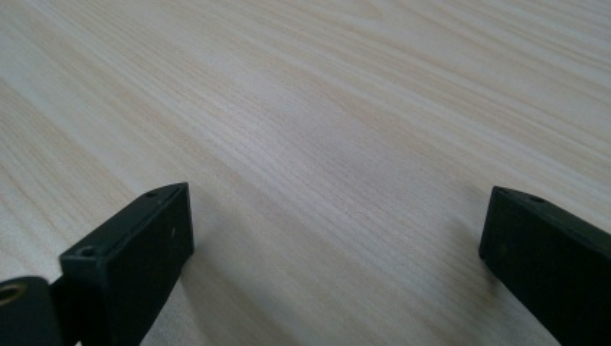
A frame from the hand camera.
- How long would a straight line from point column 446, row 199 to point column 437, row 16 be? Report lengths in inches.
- 3.8 inches
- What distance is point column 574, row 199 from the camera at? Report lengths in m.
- 0.105 meters
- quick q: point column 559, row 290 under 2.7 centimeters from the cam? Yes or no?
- no
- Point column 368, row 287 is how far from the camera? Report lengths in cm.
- 9.2 centimeters
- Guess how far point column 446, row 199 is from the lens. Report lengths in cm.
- 10.5 centimeters
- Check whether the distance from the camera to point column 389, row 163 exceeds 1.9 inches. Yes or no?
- yes
